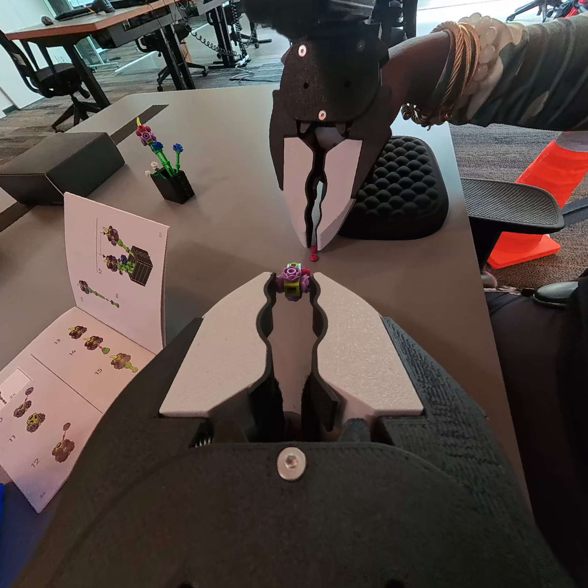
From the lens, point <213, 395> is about 7cm away.
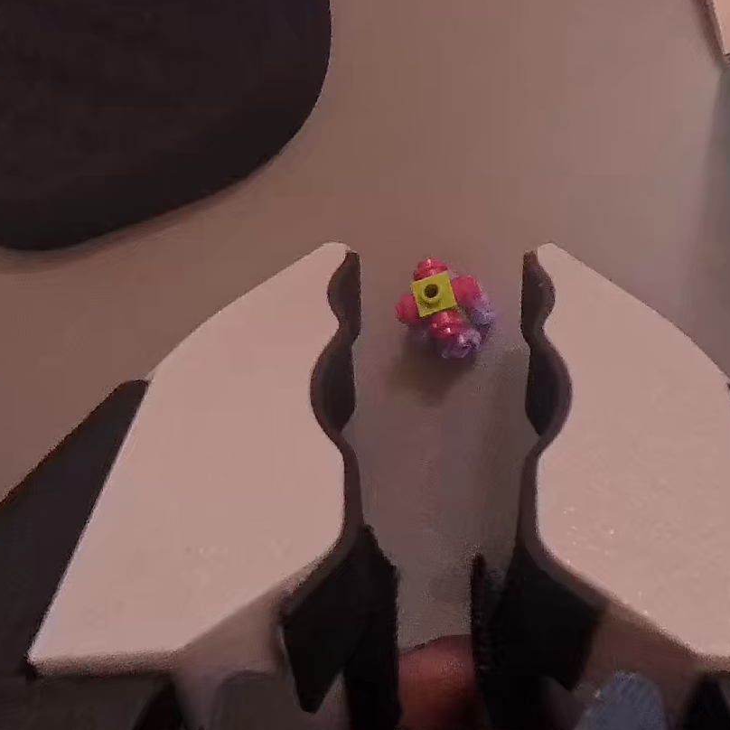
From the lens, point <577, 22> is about 17cm away.
